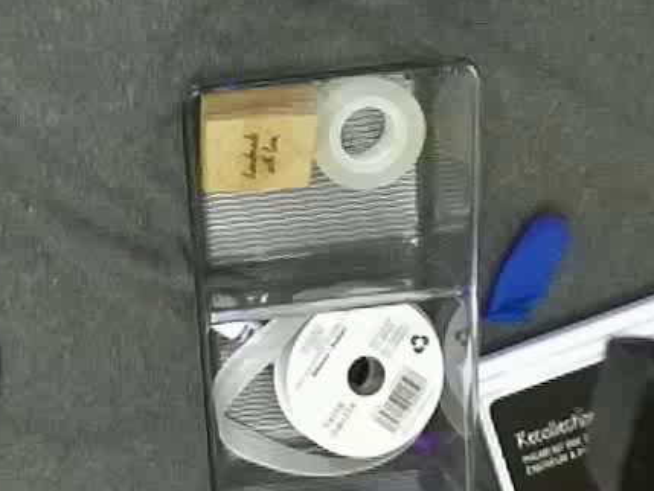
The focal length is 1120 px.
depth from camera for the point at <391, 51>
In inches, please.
21.4 inches

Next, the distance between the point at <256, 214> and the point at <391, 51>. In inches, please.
3.9 inches

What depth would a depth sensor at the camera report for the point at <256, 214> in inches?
21.8 inches

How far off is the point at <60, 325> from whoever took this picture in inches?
21.8 inches

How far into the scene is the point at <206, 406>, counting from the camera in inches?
22.9 inches

